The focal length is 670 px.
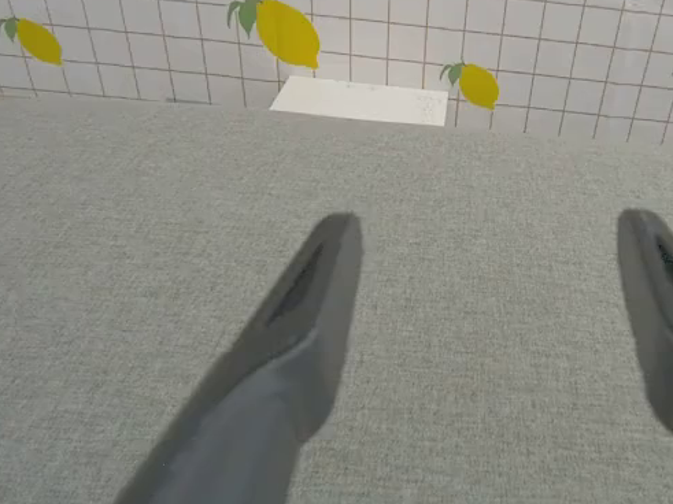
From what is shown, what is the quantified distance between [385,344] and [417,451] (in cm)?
4.6

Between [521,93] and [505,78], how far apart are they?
0.03m

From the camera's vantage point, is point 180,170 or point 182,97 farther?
point 182,97

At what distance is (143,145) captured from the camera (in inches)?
15.11

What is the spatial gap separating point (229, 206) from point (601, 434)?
196 millimetres

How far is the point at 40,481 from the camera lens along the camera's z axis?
22.0 cm

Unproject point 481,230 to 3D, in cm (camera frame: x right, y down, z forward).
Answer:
(6.6, -1.0, 30.4)

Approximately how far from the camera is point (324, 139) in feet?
1.26

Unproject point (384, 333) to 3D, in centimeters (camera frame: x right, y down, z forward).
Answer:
(1.8, 3.0, 25.7)

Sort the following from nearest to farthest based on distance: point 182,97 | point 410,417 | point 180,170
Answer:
1. point 410,417
2. point 180,170
3. point 182,97

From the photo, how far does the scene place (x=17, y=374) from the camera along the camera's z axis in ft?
0.83

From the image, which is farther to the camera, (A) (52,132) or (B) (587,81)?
(B) (587,81)

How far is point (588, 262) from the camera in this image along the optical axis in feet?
0.92

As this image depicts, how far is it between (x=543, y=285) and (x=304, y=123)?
187 millimetres

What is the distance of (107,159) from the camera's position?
0.37 m

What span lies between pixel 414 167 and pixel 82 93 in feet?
2.62

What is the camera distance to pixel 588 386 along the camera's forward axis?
0.23 m

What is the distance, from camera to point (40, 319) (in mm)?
276

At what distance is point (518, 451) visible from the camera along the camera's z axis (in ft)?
0.70

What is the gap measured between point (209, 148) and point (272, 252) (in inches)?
4.11

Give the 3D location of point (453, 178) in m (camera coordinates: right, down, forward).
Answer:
(0.060, -0.039, 0.346)

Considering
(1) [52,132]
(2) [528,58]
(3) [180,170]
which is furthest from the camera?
(2) [528,58]

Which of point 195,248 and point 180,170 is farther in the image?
point 180,170
